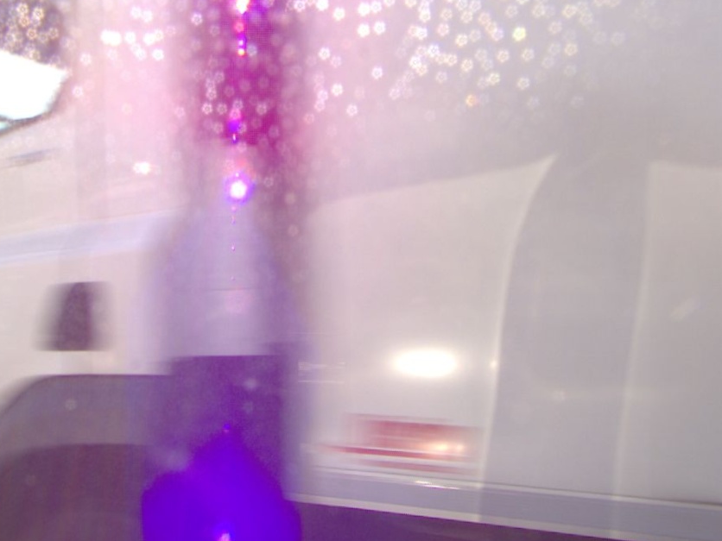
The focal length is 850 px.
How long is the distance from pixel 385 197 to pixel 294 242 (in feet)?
2.65

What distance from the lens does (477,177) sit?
67.0 inches

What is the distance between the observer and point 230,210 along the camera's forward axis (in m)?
2.18

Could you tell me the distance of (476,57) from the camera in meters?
1.56

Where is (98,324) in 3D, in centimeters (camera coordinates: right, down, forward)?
(-68, 13, 212)

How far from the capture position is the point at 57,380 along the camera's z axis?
83.6 inches

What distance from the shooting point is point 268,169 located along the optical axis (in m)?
2.23

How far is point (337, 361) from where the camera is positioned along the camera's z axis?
6.55 ft

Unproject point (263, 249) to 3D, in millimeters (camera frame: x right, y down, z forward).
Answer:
(-258, -52, 2233)

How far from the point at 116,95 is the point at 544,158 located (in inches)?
47.3

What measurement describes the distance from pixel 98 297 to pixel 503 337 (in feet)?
3.43

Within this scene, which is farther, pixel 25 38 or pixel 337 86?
pixel 25 38

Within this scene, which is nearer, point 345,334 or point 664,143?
point 664,143

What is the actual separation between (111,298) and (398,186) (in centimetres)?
85

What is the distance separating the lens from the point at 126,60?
220 cm

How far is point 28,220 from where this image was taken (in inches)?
91.5

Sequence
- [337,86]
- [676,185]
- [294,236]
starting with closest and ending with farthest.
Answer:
1. [676,185]
2. [337,86]
3. [294,236]

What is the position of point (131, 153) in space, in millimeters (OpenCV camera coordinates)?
(-602, -298, 2181)

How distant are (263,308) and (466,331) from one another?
2.57 feet

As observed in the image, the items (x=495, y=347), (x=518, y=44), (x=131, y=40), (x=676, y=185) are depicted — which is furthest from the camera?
(x=131, y=40)

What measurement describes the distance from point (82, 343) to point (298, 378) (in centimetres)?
60

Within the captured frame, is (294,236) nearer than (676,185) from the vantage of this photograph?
No

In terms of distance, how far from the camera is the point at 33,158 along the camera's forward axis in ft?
7.45
